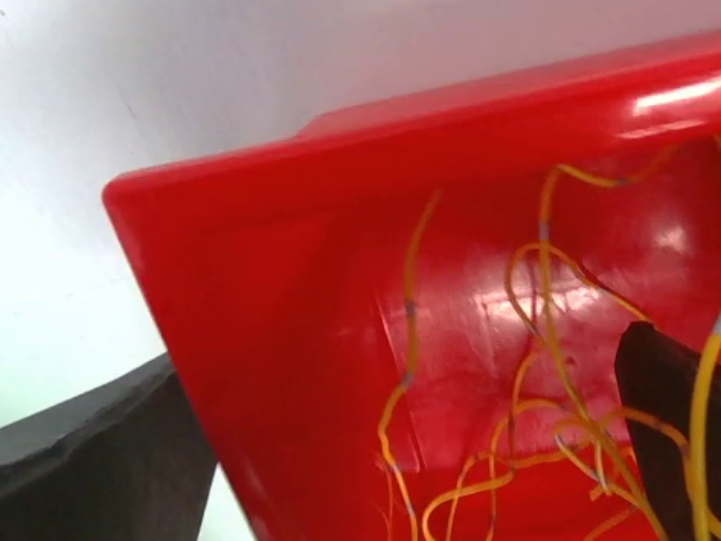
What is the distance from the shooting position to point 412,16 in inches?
6.07

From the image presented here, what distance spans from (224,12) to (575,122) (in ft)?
0.37

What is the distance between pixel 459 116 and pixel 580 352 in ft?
0.38

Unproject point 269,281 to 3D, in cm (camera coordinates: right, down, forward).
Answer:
(-1.6, 0.2, 11.9)

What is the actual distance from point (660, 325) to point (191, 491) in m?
0.12

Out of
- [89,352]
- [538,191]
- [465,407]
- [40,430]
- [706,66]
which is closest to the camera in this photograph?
[706,66]

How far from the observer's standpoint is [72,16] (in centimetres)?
17.1

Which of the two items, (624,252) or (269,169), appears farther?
(624,252)

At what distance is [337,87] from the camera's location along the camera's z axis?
16.5 centimetres

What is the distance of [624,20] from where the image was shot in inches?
5.68

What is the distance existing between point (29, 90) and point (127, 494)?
12.6cm

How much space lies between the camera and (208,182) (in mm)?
89

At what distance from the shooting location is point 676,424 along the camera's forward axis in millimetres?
110

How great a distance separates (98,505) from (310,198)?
0.05 m

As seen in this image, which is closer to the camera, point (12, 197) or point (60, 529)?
point (60, 529)

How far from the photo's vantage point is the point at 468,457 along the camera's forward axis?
0.648 feet

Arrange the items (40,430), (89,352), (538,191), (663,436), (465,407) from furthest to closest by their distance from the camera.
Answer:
(89,352) → (465,407) → (538,191) → (663,436) → (40,430)

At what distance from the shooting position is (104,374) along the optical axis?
21.8 cm

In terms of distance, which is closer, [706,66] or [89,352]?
[706,66]

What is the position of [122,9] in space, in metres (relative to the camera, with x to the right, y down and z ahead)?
(-0.058, -0.064, 0.168)

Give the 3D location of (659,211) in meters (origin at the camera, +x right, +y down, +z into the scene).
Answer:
(0.074, -0.015, 0.155)

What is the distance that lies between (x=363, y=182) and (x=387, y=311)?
0.10 meters

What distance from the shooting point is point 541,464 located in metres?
0.19
